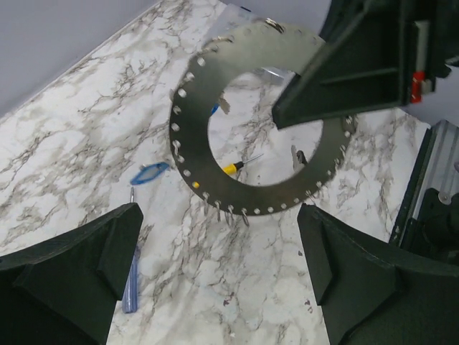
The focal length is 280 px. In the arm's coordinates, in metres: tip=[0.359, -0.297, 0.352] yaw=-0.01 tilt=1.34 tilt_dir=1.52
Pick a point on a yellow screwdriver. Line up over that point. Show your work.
Yellow screwdriver: pixel (233, 168)
Going straight down, the gripper lands at: (193, 281)
Offset right in the picture ≈ 0.061 m
Offset up in the picture ≈ 0.193 m
Picture right, in the arm's axes = (cos(yaw), sin(yaw)) = (cos(-0.01), sin(-0.01)) = (1.000, -0.010)
Picture up, in the arm's axes = (-sin(yaw), cos(yaw)) = (0.010, 1.000)
Move = offset right · picture right + offset up · picture up = 0.061 · (1.000, -0.010) + 0.193 · (0.010, 1.000) = (0.063, 0.192) m
Goal = tip + move = (0.359, -0.297) + (0.063, 0.192) = (0.422, -0.105) m
Length of the move = √(0.063² + 0.192²) = 0.202 m
Already lined up (within 0.02 m)? 0.202 ≥ 0.02, so no
